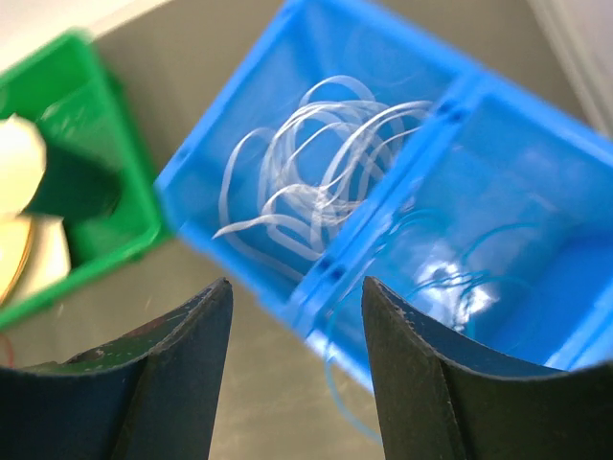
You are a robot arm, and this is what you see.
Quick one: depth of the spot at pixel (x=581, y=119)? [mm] 345 mm, roughly.
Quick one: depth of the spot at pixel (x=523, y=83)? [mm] 357 mm, roughly.
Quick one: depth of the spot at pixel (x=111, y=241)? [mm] 420 mm, roughly.
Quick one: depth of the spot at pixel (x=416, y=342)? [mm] 84 mm, roughly.
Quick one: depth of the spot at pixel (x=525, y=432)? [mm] 48 mm, roughly.
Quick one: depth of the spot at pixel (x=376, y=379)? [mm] 122 mm, roughly.
